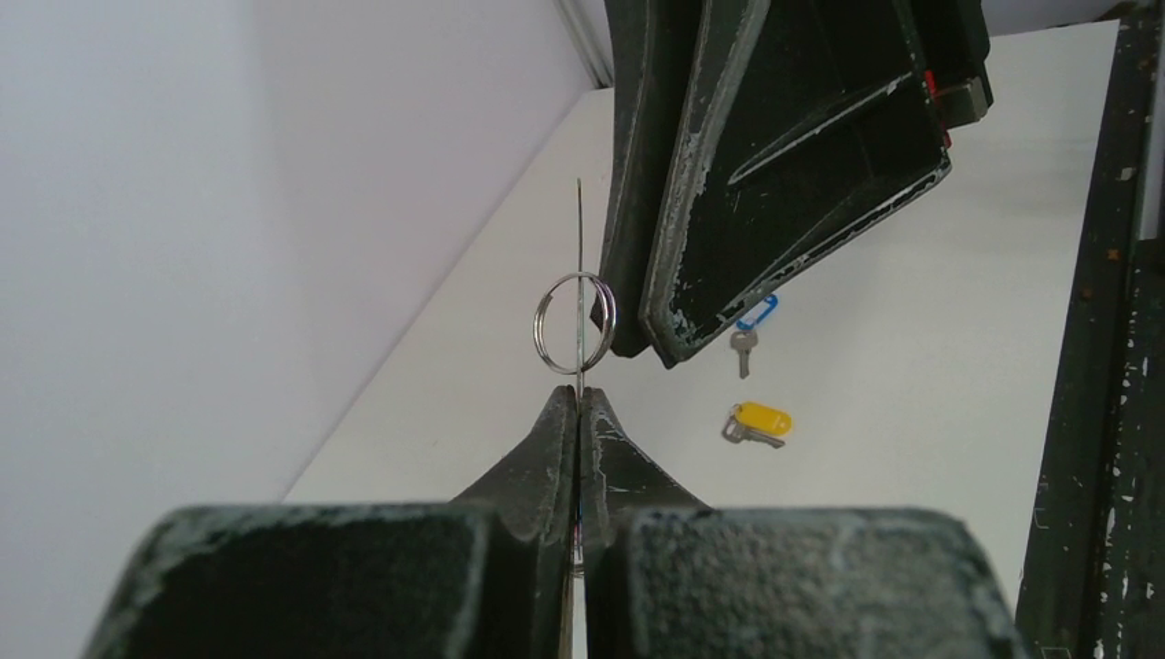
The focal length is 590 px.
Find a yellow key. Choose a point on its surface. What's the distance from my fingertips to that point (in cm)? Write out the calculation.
Where the fingertips would meet: pixel (579, 402), depth ≈ 14.9 cm
Yellow key: pixel (763, 424), depth ≈ 49.0 cm
Forward = object depth - fingertip depth = 49.0 - 14.9 = 34.1 cm
Right of the fingertips ≈ 14.9 cm
Down from the fingertips ≈ 6.0 cm
Distance = √(forward² + right² + down²) = √(34.1² + 14.9² + 6.0²) = 37.7 cm
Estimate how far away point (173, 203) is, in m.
0.589
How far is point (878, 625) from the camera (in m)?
0.030
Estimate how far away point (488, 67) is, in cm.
87.0
